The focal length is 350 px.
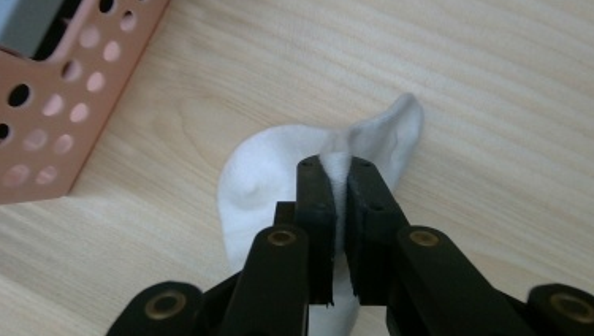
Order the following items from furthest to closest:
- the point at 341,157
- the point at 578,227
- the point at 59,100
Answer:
1. the point at 578,227
2. the point at 59,100
3. the point at 341,157

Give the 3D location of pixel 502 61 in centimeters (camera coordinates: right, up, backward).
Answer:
(9.8, 5.1, -16.0)

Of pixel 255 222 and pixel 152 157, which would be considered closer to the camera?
pixel 255 222

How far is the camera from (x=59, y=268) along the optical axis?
16.8cm

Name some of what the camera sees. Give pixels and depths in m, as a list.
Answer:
- white sock [270, 179]: 0.142 m

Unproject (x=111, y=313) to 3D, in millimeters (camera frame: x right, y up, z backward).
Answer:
(-88, -69, -165)

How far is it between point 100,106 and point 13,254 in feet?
0.281

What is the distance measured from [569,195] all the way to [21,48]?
0.706 ft

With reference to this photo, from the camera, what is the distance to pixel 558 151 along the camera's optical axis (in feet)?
0.513

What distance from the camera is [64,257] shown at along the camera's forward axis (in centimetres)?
16.8

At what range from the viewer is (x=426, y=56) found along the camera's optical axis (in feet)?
0.532

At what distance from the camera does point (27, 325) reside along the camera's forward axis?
0.168 metres

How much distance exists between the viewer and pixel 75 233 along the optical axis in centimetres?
16.8

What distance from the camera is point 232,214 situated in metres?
0.152

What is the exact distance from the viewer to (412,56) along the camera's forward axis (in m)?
0.163

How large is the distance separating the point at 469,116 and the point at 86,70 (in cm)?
16.8
